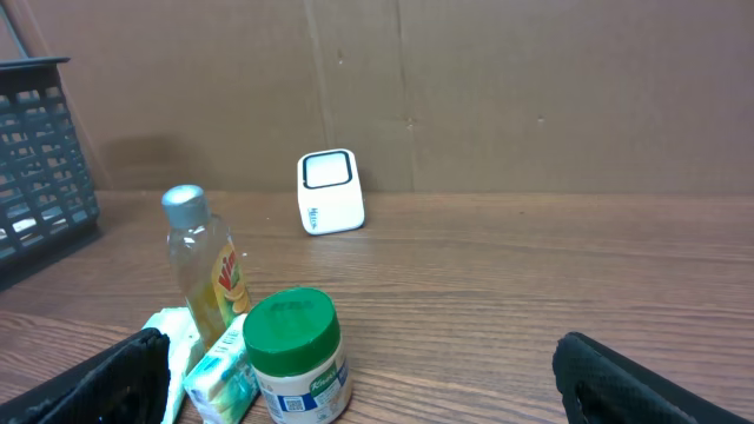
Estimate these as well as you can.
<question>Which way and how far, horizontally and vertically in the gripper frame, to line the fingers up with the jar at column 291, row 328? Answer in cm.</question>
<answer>Move the gripper 5.7 cm left and 11.0 cm down.</answer>
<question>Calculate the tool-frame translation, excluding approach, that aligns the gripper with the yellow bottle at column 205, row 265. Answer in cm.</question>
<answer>Move 13.7 cm left and 9.7 cm down.</answer>
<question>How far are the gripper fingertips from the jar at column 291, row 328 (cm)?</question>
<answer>It's 18.1 cm.</answer>
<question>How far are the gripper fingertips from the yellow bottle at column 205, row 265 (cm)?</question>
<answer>It's 25.2 cm.</answer>
